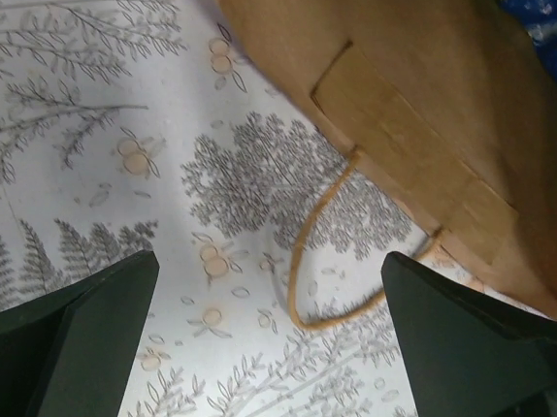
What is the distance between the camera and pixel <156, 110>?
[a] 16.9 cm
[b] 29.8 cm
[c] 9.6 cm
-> [a] 16.9 cm
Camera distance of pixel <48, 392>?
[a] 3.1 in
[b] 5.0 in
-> [a] 3.1 in
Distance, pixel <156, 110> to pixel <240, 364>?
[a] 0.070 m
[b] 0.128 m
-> [b] 0.128 m
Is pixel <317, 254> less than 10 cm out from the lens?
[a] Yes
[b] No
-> [b] No
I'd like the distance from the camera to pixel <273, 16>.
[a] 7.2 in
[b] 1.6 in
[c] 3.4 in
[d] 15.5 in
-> [a] 7.2 in
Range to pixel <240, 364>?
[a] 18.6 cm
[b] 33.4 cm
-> [a] 18.6 cm
